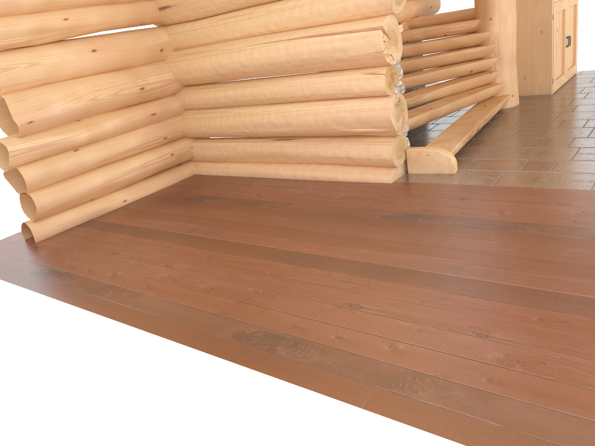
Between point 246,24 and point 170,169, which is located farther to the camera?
point 170,169

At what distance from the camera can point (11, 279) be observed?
4.73 m

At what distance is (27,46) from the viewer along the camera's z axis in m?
5.45

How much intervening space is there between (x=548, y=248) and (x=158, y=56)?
522 centimetres

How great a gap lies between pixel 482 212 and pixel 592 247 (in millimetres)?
976

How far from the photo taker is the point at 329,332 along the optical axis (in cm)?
305

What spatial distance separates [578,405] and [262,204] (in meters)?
3.76

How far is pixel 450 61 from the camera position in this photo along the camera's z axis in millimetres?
7398

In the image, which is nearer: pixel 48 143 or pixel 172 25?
pixel 48 143

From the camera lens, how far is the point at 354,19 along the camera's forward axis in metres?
5.12

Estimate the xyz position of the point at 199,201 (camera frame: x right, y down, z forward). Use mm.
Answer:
(-1143, -253, 5980)

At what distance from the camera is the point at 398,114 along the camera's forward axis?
5.21m

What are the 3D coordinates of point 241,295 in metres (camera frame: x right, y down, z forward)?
(-0.40, 0.52, 3.67)

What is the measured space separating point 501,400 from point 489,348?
386mm

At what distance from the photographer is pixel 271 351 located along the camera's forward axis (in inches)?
117

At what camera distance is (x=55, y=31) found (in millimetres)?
5553

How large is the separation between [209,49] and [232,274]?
3404 mm

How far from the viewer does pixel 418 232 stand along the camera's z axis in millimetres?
4140

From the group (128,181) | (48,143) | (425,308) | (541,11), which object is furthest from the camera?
(541,11)

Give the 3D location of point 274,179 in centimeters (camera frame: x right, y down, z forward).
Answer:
(-28, -54, 629)

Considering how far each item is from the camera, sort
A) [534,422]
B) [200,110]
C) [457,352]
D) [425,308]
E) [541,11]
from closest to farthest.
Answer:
[534,422], [457,352], [425,308], [200,110], [541,11]

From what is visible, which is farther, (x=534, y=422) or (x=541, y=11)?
(x=541, y=11)

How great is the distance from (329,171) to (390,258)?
87.0 inches
